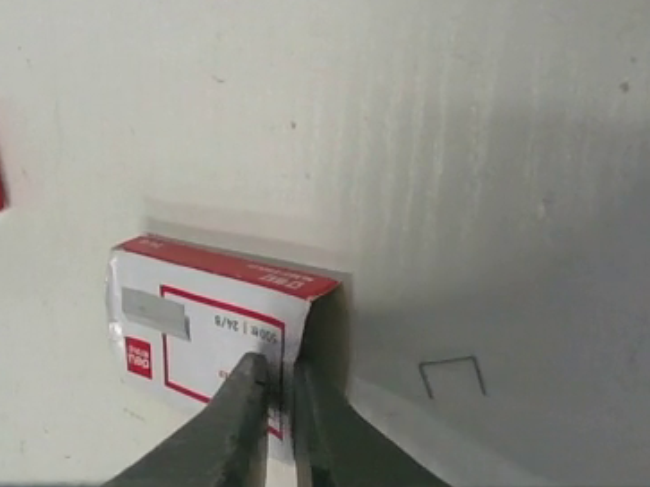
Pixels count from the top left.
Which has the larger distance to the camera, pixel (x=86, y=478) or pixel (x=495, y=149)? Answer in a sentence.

That's pixel (x=86, y=478).

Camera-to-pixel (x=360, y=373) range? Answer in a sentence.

That's 14.8 centimeters.

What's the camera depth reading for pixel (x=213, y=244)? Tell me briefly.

17.0 centimeters, roughly.

